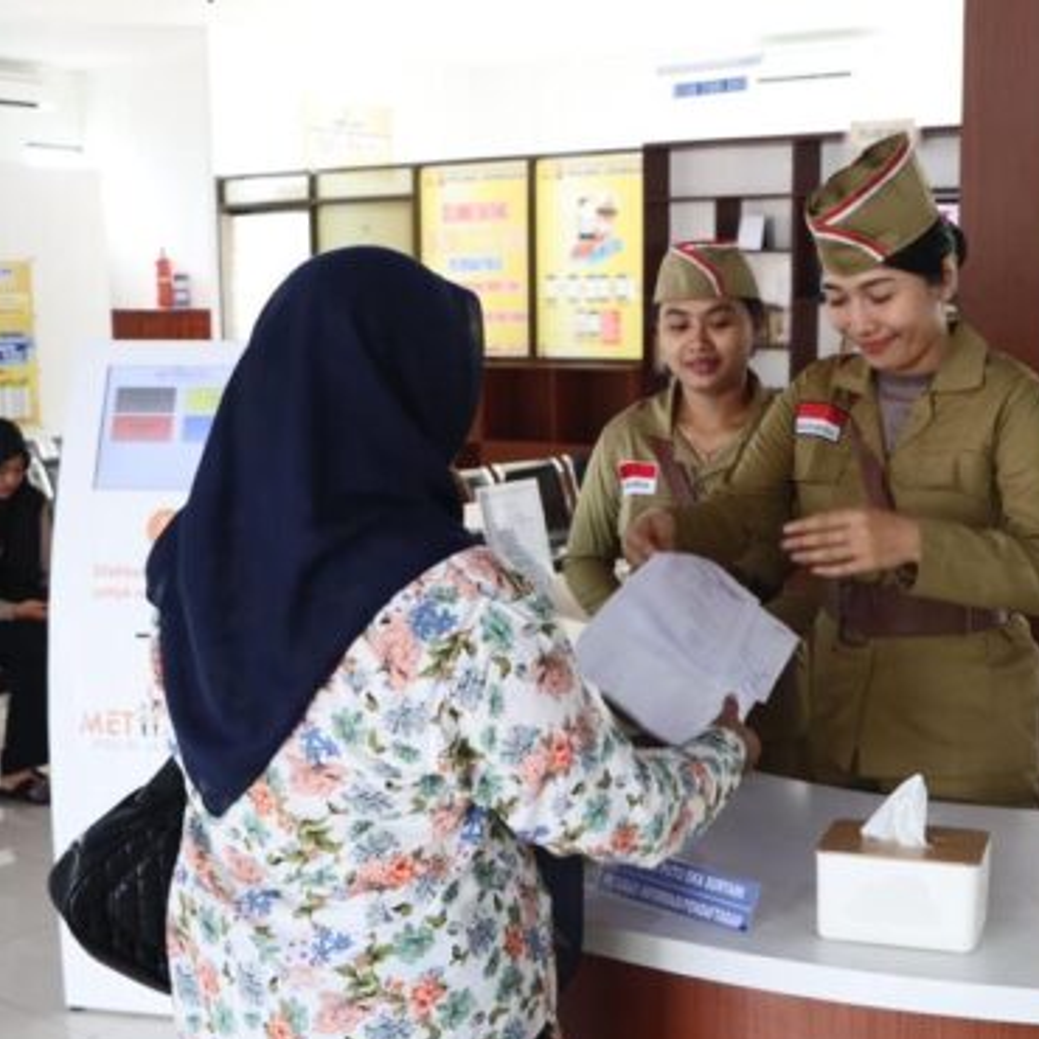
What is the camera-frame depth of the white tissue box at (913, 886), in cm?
165.4
